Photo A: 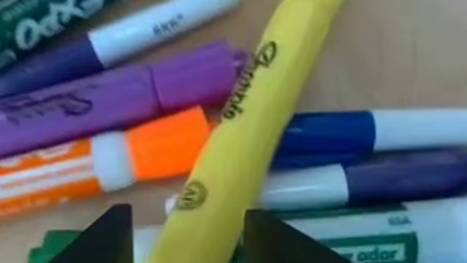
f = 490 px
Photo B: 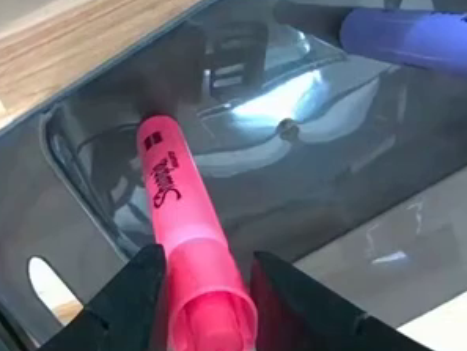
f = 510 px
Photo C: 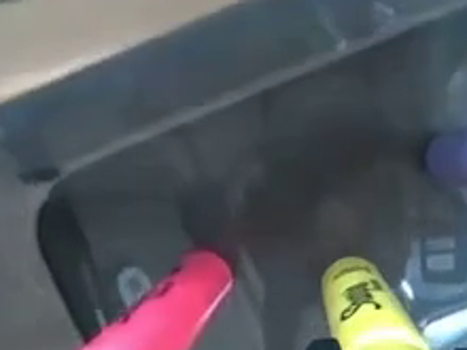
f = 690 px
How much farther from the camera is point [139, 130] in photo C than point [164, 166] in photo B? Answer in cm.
6.5
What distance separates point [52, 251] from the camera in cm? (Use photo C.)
22.4
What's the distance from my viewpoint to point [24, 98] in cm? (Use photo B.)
19.1
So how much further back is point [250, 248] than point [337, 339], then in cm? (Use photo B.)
16.3
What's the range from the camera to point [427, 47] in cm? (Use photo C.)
20.9
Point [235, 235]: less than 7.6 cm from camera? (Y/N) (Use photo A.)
N
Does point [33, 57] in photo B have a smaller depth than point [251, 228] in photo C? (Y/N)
Y
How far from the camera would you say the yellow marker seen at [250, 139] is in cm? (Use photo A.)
12.3
